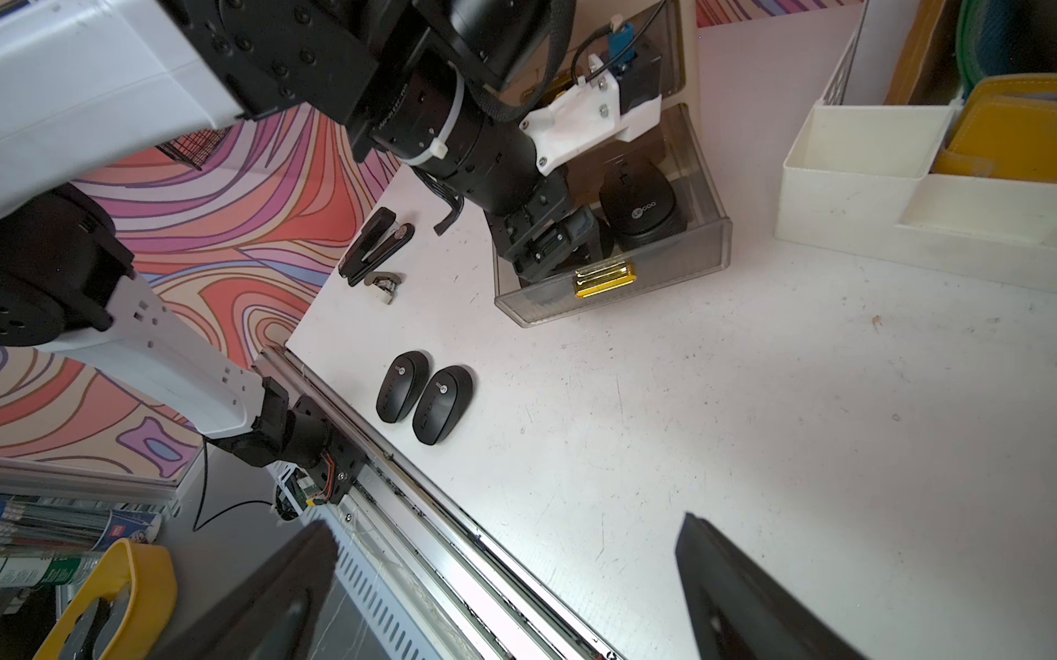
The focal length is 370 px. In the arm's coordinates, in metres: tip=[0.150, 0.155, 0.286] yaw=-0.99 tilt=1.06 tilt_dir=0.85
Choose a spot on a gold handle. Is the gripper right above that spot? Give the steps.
Gold handle: pixel (607, 278)
Spot straight below the gripper: (655, 556)
Gap right in the image ≈ 0.009 m, ignoring height (the point only appears left of the landing spot because of the viewpoint)
Gap up in the image ≈ 0.198 m
Image right, in the arm's axes = (cos(yaw), sin(yaw)) = (cos(-0.99), sin(-0.99)) = (0.549, -0.836)
Image up, in the arm's axes = (-sin(yaw), cos(yaw)) = (0.836, 0.549)
Move = gap right · image right + gap up · image up = 0.009 · (0.549, -0.836) + 0.198 · (0.836, 0.549) = (0.170, 0.101) m
New position = tip + move = (0.150, 0.155) + (0.170, 0.101) = (0.320, 0.256) m
Length of the move = √(0.170² + 0.101²) = 0.198 m
Lined up (within 0.02 m)? 0.198 ≥ 0.02, so no
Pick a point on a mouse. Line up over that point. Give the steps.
Mouse: pixel (449, 390)
Spot straight below the gripper: (655, 556)
Gap right in the image ≈ -0.206 m
Gap up in the image ≈ 0.164 m
Image right, in the arm's axes = (cos(yaw), sin(yaw)) = (cos(-0.99), sin(-0.99)) = (0.549, -0.836)
Image up, in the arm's axes = (-sin(yaw), cos(yaw)) = (0.836, 0.549)
Move = gap right · image right + gap up · image up = -0.206 · (0.549, -0.836) + 0.164 · (0.836, 0.549) = (0.024, 0.262) m
New position = tip + move = (0.150, 0.155) + (0.024, 0.262) = (0.174, 0.417) m
Length of the move = √(0.024² + 0.262²) = 0.263 m
Lined up to begin with (within 0.02 m)? 0.263 ≥ 0.02, so no
